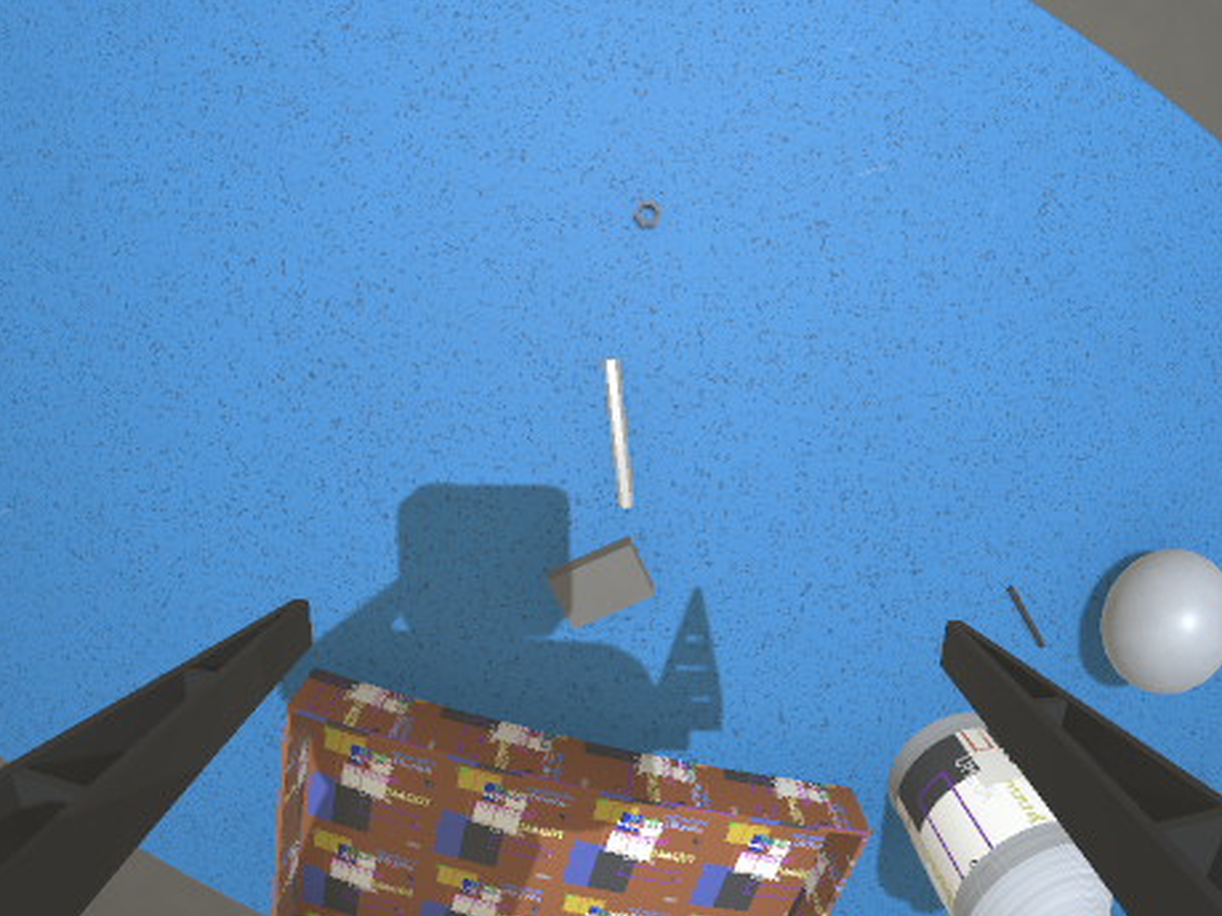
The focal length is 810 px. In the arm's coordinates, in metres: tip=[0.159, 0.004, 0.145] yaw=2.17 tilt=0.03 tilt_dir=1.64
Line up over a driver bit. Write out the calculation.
Driver bit: at (618, 432)
Where the gripper would land: (618, 417)
Error right in the picture ≈ 0.001 m
Error up in the picture ≈ -0.006 m
Picture right, in the arm's axes = (cos(yaw), sin(yaw)) = (cos(2.17), sin(2.17)) = (-0.564, 0.826)
Picture up, in the arm's axes = (-sin(yaw), cos(yaw)) = (-0.826, -0.564)
Move = error right × picture right + error up × picture up = 0.001 × (-0.564, 0.826) + (-0.006) × (-0.826, -0.564) = (0.004, 0.004) m
New position = tip + move = (0.159, 0.004) + (0.004, 0.004) = (0.163, 0.008) m
Length of the move = √(0.004² + 0.004²) = 0.006 m
Lined up before moving (within 0.02 m)? 0.006 < 0.02, so yes
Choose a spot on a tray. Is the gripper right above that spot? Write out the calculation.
Tray: at (547, 872)
Where the gripper would land: (618, 417)
Error right in the picture ≈ -0.029 m
Error up in the picture ≈ -0.225 m
Picture right, in the arm's axes = (cos(yaw), sin(yaw)) = (cos(2.17), sin(2.17)) = (-0.564, 0.826)
Picture up, in the arm's axes = (-sin(yaw), cos(yaw)) = (-0.826, -0.564)
Move = error right × picture right + error up × picture up = -0.029 × (-0.564, 0.826) + (-0.225) × (-0.826, -0.564) = (0.202, 0.103) m
New position = tip + move = (0.159, 0.004) + (0.202, 0.103) = (0.361, 0.107) m
Length of the move = √(0.202² + 0.103²) = 0.227 m
Lined up (within 0.02 m)? 0.227 ≥ 0.02, so no
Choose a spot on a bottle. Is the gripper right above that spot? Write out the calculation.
Bottle: at (1005, 864)
Where the gripper would land: (618, 417)
Error right in the picture ≈ 0.144 m
Error up in the picture ≈ -0.147 m
Picture right, in the arm's axes = (cos(yaw), sin(yaw)) = (cos(2.17), sin(2.17)) = (-0.564, 0.826)
Picture up, in the arm's axes = (-sin(yaw), cos(yaw)) = (-0.826, -0.564)
Move = error right × picture right + error up × picture up = 0.144 × (-0.564, 0.826) + (-0.147) × (-0.826, -0.564) = (0.040, 0.202) m
New position = tip + move = (0.159, 0.004) + (0.040, 0.202) = (0.199, 0.206) m
Length of the move = √(0.040² + 0.202²) = 0.206 m
Lined up (within 0.02 m)? 0.206 ≥ 0.02, so no
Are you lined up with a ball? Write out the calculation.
Ball: at (1170, 621)
Where the gripper would land: (618, 417)
Error right in the picture ≈ 0.231 m
Error up in the picture ≈ -0.073 m
Picture right, in the arm's axes = (cos(yaw), sin(yaw)) = (cos(2.17), sin(2.17)) = (-0.564, 0.826)
Picture up, in the arm's axes = (-sin(yaw), cos(yaw)) = (-0.826, -0.564)
Move = error right × picture right + error up × picture up = 0.231 × (-0.564, 0.826) + (-0.073) × (-0.826, -0.564) = (-0.070, 0.232) m
New position = tip + move = (0.159, 0.004) + (-0.070, 0.232) = (0.089, 0.236) m
Length of the move = √((-0.070)² + 0.232²) = 0.242 m
Lined up (within 0.02 m)? 0.242 ≥ 0.02, so no
